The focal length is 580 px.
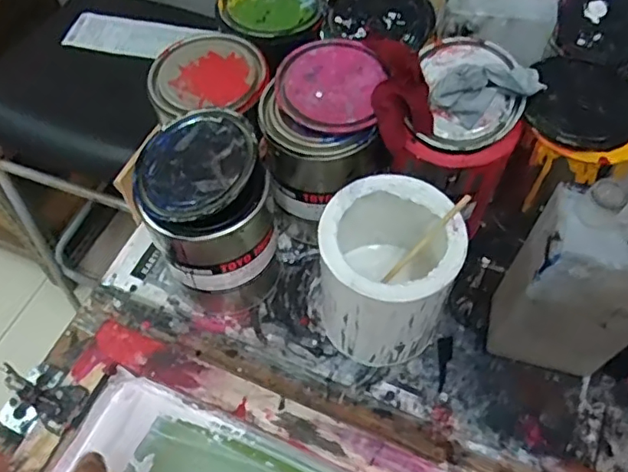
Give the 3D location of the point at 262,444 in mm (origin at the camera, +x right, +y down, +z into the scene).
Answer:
(-43, 172, 474)

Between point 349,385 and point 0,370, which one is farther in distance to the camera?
point 0,370

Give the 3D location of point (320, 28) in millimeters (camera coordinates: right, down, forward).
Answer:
(6, -197, 548)

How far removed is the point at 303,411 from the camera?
1.468 feet

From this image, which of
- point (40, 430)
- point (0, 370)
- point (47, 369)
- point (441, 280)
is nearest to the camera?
point (441, 280)

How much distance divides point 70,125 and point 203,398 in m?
0.899

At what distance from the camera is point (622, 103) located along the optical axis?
49.2 centimetres

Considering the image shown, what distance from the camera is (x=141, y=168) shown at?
46.4cm

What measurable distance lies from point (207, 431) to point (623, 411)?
0.359 m

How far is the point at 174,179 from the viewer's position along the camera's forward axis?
1.466ft

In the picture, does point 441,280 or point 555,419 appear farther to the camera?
point 555,419

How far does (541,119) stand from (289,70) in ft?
0.706

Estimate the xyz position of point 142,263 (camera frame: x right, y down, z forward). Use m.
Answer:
(-0.172, 0.027, 0.579)

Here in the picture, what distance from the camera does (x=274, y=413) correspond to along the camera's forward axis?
449 mm

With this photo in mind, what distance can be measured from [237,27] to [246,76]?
0.212 ft

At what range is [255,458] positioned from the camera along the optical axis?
0.467m

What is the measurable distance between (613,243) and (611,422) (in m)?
0.214

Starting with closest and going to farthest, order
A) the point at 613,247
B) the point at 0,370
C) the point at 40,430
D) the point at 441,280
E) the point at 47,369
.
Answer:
1. the point at 613,247
2. the point at 441,280
3. the point at 40,430
4. the point at 47,369
5. the point at 0,370

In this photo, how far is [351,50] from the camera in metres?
0.510

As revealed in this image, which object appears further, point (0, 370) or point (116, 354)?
point (0, 370)

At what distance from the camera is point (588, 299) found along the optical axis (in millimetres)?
406

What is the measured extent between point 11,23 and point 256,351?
0.881 meters

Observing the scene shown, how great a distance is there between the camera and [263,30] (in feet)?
1.768
